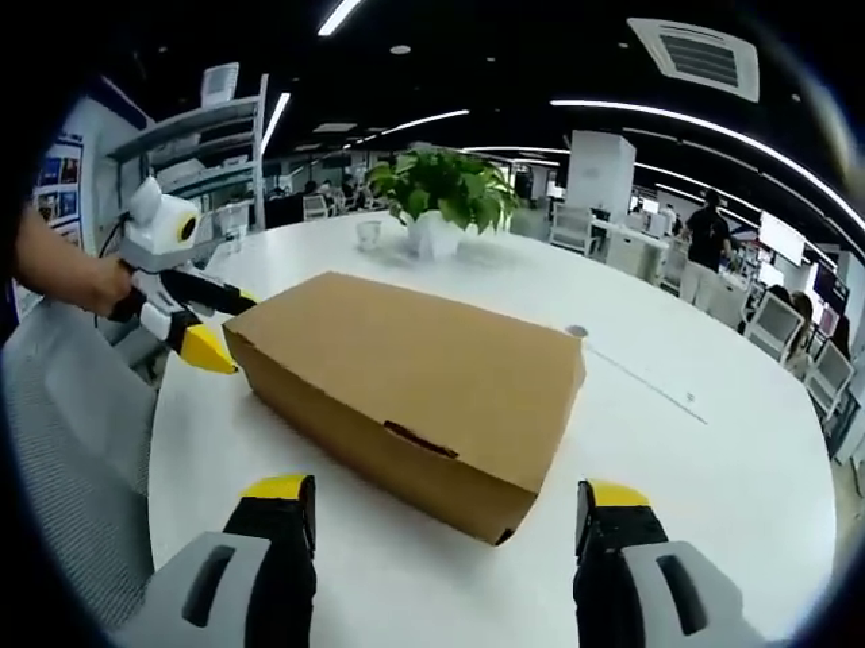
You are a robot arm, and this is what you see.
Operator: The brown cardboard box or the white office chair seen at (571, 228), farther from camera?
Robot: The white office chair.
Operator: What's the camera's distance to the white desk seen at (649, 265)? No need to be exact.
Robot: About 246 cm.
